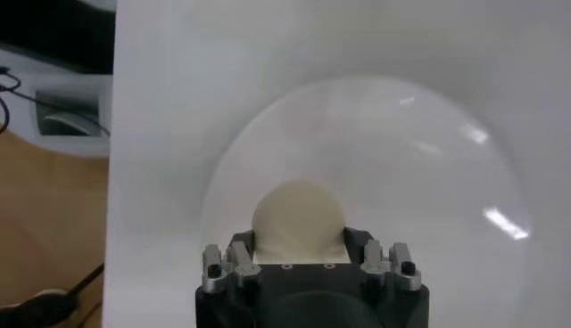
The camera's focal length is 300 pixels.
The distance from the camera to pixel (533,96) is 12 inches.
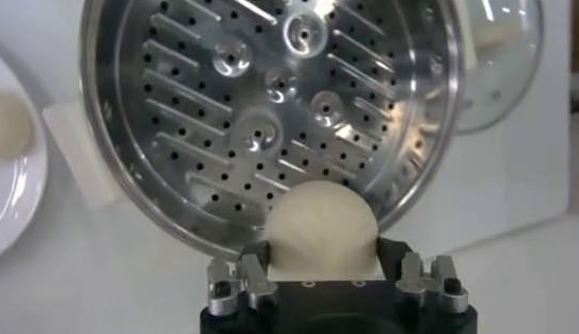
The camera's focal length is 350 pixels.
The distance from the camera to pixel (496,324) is 17 inches.
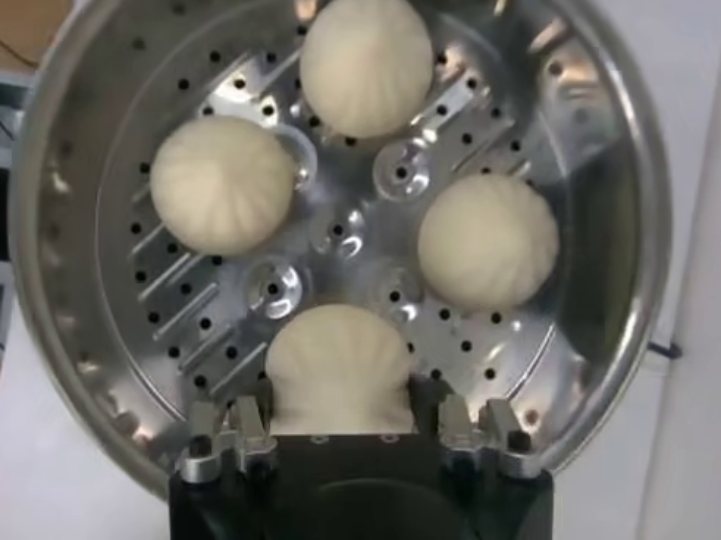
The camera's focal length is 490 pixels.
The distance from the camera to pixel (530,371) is 11 inches.
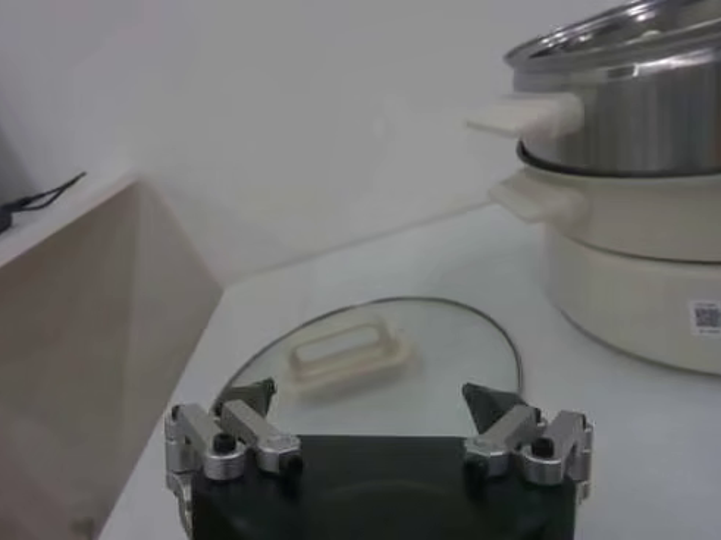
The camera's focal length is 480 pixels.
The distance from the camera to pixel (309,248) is 29 inches.
